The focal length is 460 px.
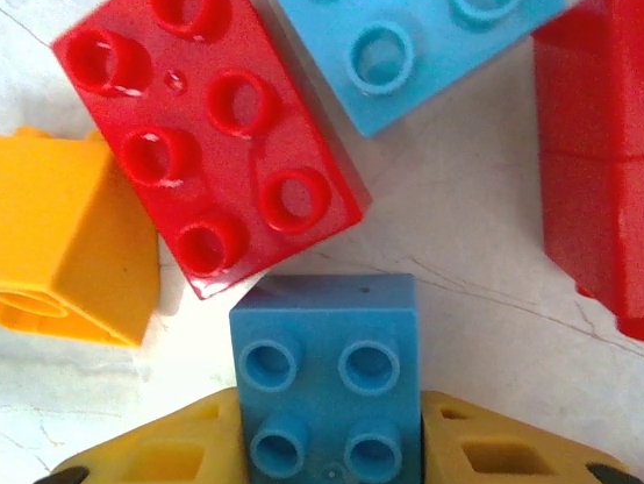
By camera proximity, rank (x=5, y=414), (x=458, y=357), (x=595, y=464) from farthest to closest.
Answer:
1. (x=5, y=414)
2. (x=458, y=357)
3. (x=595, y=464)

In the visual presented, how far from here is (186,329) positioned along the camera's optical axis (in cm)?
10.1

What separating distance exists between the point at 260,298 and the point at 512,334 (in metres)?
0.049

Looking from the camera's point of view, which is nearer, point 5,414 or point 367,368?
point 367,368

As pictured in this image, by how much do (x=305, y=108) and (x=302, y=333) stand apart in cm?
3.5

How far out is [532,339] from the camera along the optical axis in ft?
0.288

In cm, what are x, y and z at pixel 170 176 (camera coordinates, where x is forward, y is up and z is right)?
(6.9, 1.0, -2.3)

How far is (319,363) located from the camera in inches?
2.94

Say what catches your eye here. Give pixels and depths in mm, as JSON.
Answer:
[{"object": "red lego", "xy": [212, 140], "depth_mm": 70}, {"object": "blue lego", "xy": [330, 397], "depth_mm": 76}]

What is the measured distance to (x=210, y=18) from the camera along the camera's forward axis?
6.4cm

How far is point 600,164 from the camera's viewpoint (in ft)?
0.177

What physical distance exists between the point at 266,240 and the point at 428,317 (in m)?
0.038

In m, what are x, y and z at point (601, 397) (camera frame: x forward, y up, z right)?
(0.088, -0.030, 0.055)

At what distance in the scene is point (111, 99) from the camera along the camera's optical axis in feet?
0.234

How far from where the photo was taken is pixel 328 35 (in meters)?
0.063

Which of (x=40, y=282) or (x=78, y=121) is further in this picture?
(x=78, y=121)

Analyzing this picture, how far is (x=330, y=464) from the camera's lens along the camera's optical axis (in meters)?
0.079
